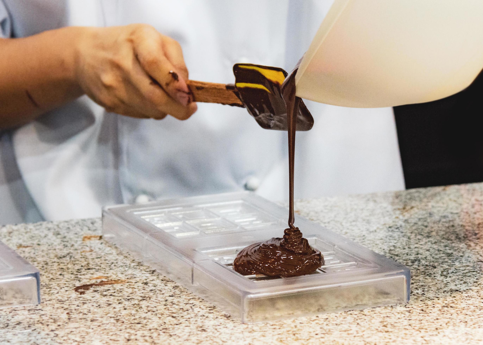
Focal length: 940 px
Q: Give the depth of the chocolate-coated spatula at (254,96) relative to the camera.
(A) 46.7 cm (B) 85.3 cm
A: (B)
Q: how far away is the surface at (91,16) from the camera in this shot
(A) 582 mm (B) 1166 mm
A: (B)
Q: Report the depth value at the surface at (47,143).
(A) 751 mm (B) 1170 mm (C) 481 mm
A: (B)
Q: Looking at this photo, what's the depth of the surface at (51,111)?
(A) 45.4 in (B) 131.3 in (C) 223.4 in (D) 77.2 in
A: (A)
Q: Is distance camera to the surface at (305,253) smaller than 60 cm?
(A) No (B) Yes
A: (A)
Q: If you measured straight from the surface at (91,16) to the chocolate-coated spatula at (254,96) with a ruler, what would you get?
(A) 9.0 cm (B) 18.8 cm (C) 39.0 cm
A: (C)
